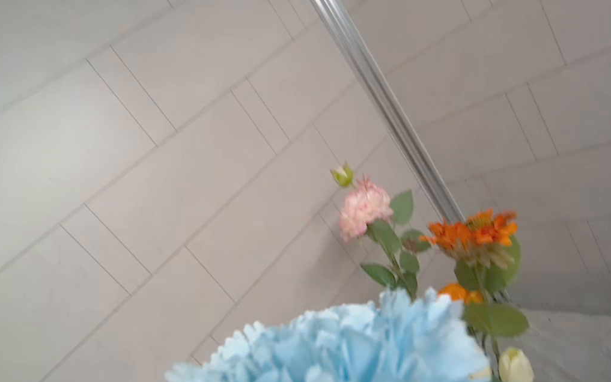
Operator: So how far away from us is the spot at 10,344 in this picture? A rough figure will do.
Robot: 49 cm.
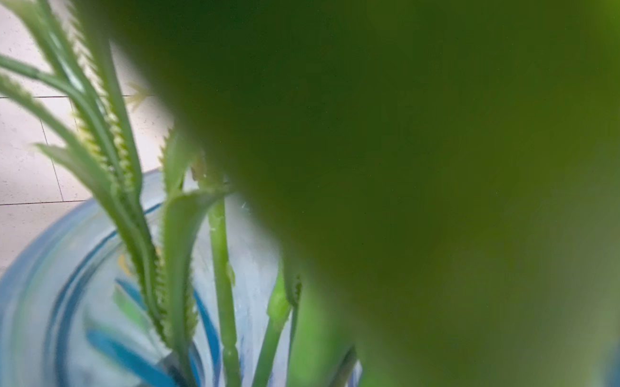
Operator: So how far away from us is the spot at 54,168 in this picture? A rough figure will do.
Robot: 37 cm.
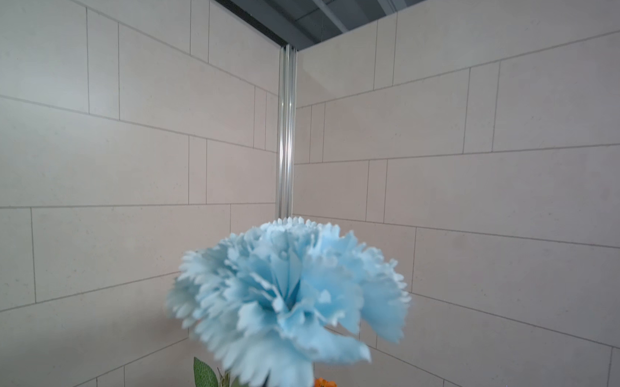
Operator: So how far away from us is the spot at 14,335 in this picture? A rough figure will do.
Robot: 26 cm.
